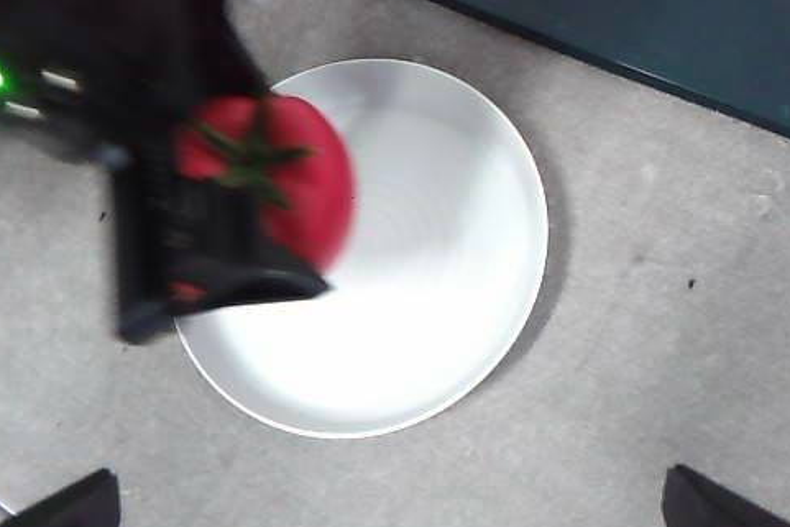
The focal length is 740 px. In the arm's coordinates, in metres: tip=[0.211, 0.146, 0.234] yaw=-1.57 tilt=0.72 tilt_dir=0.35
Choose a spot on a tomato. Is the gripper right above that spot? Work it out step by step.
Tomato: pixel (273, 143)
Spot straight below the gripper: (528, 525)
Offset right in the image ≈ -0.058 m
Offset up in the image ≈ 0.109 m
Image right, in the arm's axes = (cos(yaw), sin(yaw)) = (cos(-1.57), sin(-1.57)) = (0.001, -1.000)
Image up, in the arm's axes = (-sin(yaw), cos(yaw)) = (1.000, 0.001)
Move = offset right × image right + offset up × image up = -0.058 × (0.001, -1.000) + 0.109 × (1.000, 0.001) = (0.109, 0.058) m
Goal = tip + move = (0.211, 0.146) + (0.109, 0.058) = (0.320, 0.204) m
Length of the move = √(0.109² + 0.058²) = 0.123 m
Lined up (within 0.02 m)? 0.123 ≥ 0.02, so no
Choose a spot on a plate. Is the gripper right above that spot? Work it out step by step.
Plate: pixel (434, 278)
Spot straight below the gripper: (528, 525)
Offset right in the image ≈ -0.037 m
Offset up in the image ≈ 0.111 m
Image right, in the arm's axes = (cos(yaw), sin(yaw)) = (cos(-1.57), sin(-1.57)) = (0.001, -1.000)
Image up, in the arm's axes = (-sin(yaw), cos(yaw)) = (1.000, 0.001)
Move = offset right × image right + offset up × image up = -0.037 × (0.001, -1.000) + 0.111 × (1.000, 0.001) = (0.111, 0.037) m
Goal = tip + move = (0.211, 0.146) + (0.111, 0.037) = (0.322, 0.183) m
Length of the move = √(0.111² + 0.037²) = 0.117 m
Lined up (within 0.02 m)? 0.117 ≥ 0.02, so no
